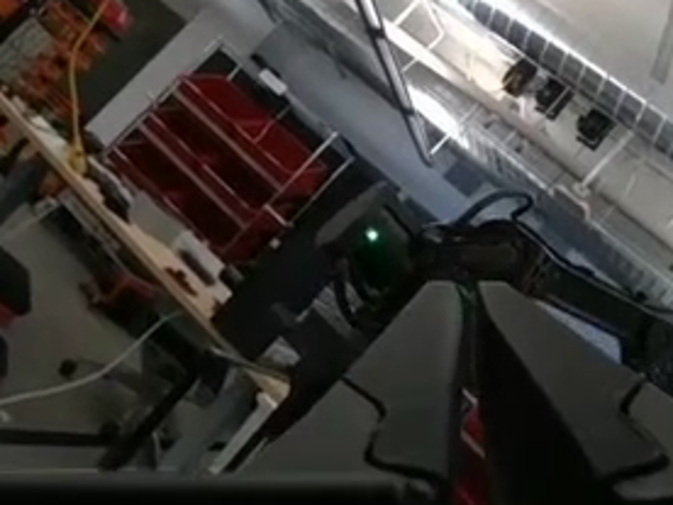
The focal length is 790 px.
Could you estimate how far the spot at pixel x=557, y=103 is from the camera? Report lengths in m. -> 4.09 m.
how far away is the spot at pixel x=62, y=128 from the camera in this shot
Report lengths in m. -> 2.82 m.
Check which of the spot at pixel x=364, y=57 and the spot at pixel x=627, y=181 is farther from the camera. -> The spot at pixel x=364, y=57.
From this vantage point, how far off is the spot at pixel x=149, y=6? Report lengths in m. -> 4.75 m.
Using depth, how far is the spot at pixel x=627, y=181 from the spot at pixel x=666, y=71? Report lengths in m. -> 0.73 m.
Which has the lower depth value, the spot at pixel x=666, y=71 or the spot at pixel x=37, y=457? -> The spot at pixel x=37, y=457.
Measure the straight-line distance from the spot at pixel x=364, y=57 to the spot at pixel x=149, y=6. Report lengths in m. -> 1.33 m.
Work out how far the spot at pixel x=557, y=103 is from the spot at pixel x=62, y=128. Report lengths in m. -> 2.51 m.
